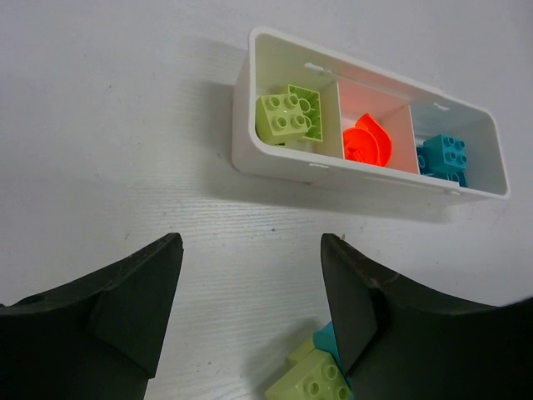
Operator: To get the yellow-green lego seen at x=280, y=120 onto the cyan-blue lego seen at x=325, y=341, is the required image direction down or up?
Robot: Down.
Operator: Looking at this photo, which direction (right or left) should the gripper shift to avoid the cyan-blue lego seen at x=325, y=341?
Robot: Left.
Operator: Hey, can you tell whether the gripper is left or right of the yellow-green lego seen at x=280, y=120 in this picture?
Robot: Left.
